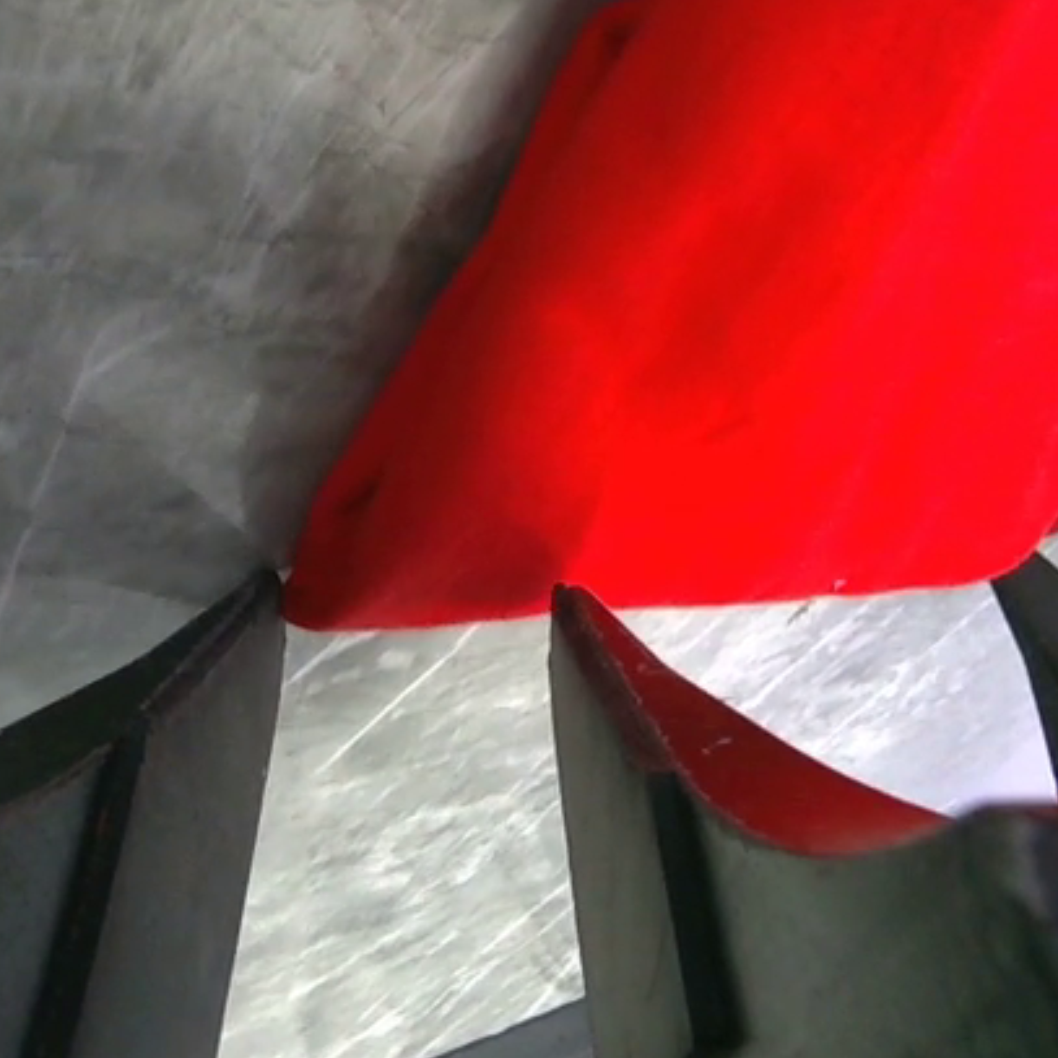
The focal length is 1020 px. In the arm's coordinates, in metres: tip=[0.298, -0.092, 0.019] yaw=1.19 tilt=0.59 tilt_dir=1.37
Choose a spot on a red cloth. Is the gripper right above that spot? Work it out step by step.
Red cloth: pixel (887, 209)
Where the gripper would land: (413, 603)
Offset right in the image: about 0.061 m
Offset up in the image: about 0.054 m
Image right, in the arm's axes = (cos(yaw), sin(yaw)) = (cos(1.19), sin(1.19)) = (0.372, 0.928)
Image up, in the arm's axes = (-sin(yaw), cos(yaw)) = (-0.928, 0.372)
Move = offset right * image right + offset up * image up = 0.061 * (0.372, 0.928) + 0.054 * (-0.928, 0.372) = (-0.027, 0.077) m
Target = tip + move = (0.298, -0.092) + (-0.027, 0.077) = (0.271, -0.015) m
Distance to move = sqrt((-0.027)^2 + 0.077^2) = 0.082 m
Lined up (within 0.02 m)? 0.082 >= 0.02, so no
